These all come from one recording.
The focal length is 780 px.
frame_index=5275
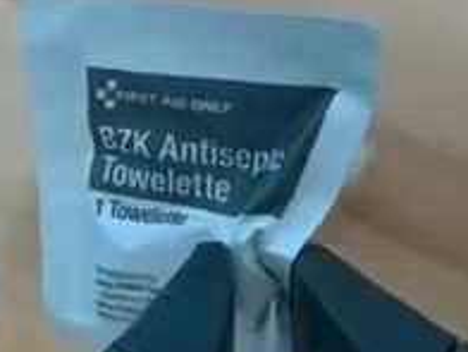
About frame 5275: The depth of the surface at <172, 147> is 11.2 cm.
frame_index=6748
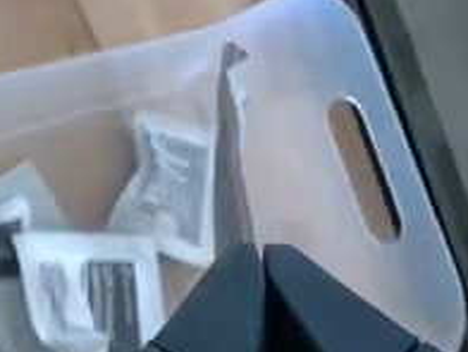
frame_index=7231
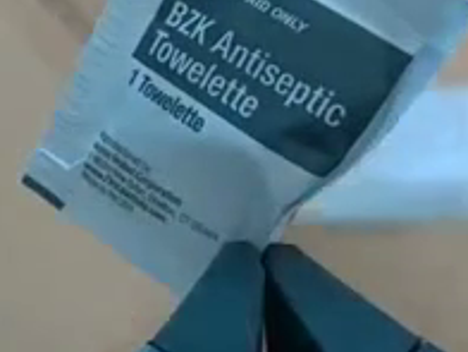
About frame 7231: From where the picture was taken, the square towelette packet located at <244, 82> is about 11.0 cm away.
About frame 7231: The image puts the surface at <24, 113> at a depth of 20.8 cm.
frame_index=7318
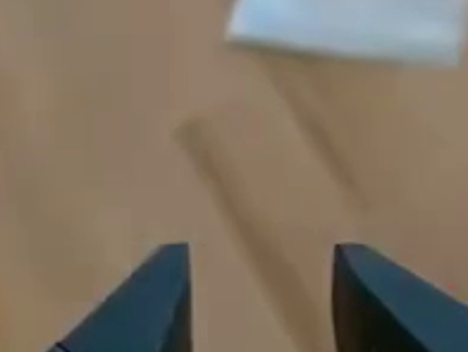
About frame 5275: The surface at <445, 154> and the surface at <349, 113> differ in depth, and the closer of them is the surface at <349, 113>.
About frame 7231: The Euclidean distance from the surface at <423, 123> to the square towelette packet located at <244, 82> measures 9.8 cm.
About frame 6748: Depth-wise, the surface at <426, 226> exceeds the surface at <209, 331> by 20.8 cm.
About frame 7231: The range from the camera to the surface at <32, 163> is 12.3 cm.
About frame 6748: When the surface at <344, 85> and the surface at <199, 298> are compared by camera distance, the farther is the surface at <344, 85>.
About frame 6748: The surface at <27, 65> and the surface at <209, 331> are 23.4 cm apart.
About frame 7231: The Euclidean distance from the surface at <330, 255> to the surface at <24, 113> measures 8.9 cm.
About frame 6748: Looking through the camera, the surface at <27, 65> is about 29.2 cm away.
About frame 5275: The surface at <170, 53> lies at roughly 10.9 cm from the camera.
